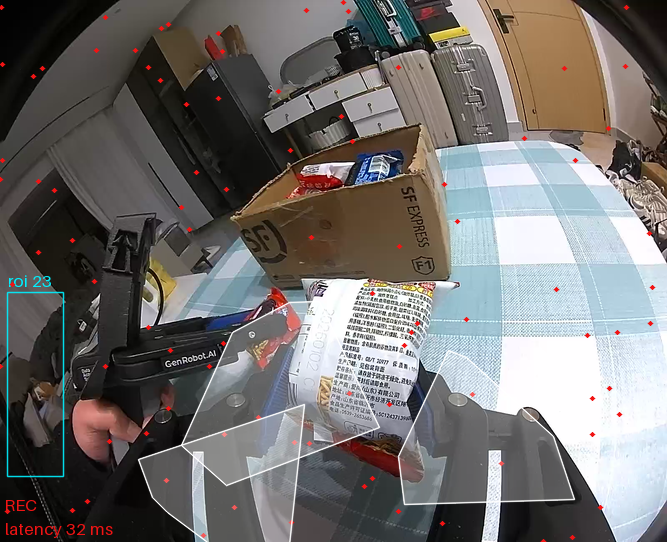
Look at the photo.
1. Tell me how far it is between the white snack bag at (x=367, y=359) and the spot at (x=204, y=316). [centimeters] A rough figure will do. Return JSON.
{"result_cm": 35}
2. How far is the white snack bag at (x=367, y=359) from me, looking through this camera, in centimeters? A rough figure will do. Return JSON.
{"result_cm": 8}
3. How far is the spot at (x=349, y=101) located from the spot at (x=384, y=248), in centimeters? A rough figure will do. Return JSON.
{"result_cm": 164}
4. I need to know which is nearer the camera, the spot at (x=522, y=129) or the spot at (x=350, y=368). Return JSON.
{"result": "spot at (x=350, y=368)"}
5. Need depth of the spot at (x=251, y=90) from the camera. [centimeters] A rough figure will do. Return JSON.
{"result_cm": 152}
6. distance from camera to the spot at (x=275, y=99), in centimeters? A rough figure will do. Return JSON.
{"result_cm": 156}
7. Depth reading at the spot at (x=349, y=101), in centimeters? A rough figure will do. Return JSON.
{"result_cm": 134}
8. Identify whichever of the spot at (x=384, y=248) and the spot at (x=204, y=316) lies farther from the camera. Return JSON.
{"result": "spot at (x=204, y=316)"}
